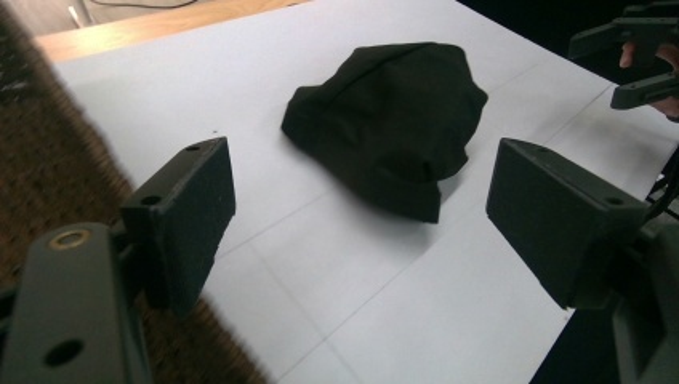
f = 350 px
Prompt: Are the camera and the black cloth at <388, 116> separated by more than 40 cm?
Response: No

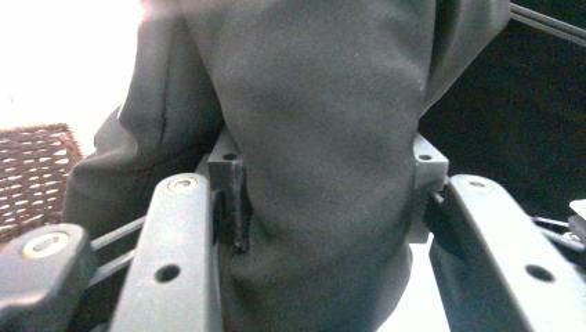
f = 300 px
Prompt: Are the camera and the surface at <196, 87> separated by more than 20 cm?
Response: No

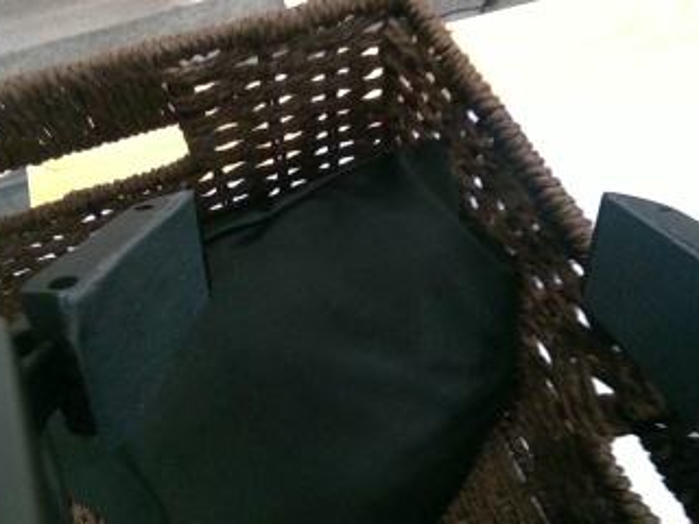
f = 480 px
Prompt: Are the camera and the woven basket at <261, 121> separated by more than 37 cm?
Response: No

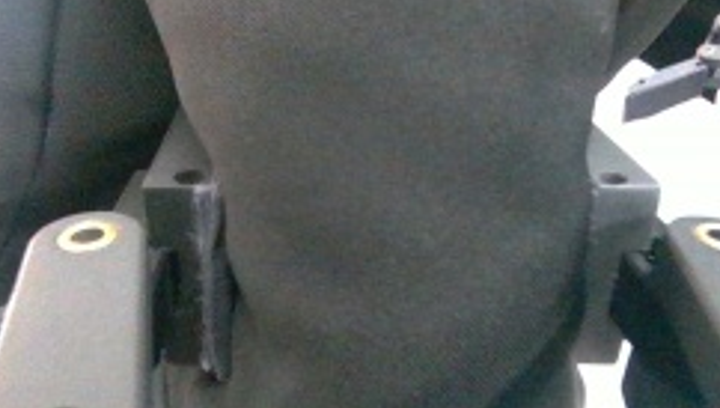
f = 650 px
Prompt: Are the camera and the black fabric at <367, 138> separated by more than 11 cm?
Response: No

